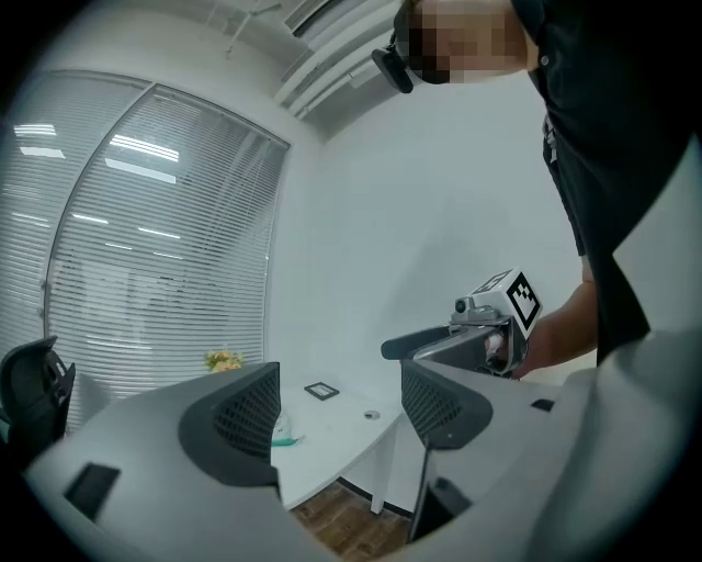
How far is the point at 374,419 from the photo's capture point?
58.0 cm

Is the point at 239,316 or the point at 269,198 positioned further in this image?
the point at 269,198

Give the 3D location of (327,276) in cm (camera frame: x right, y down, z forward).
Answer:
(-14.4, -3.4, 103.7)

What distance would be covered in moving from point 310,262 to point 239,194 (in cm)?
63.2

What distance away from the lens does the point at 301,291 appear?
105.9cm

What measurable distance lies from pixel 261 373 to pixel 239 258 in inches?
36.62

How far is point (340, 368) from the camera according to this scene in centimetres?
89.0

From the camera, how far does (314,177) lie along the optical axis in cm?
122.4

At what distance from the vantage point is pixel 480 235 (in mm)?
551

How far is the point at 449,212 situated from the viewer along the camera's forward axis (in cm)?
63.7

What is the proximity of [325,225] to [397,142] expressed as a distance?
0.728m

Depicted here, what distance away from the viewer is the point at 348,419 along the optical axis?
583mm

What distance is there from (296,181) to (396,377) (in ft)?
4.579

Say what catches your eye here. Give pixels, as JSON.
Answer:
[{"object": "pouch", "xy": [284, 436]}]

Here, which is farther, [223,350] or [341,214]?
[341,214]

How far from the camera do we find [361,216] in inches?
36.63

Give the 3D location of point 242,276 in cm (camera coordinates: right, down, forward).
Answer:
(-57.8, -2.9, 80.2)

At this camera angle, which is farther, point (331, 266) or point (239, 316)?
point (331, 266)
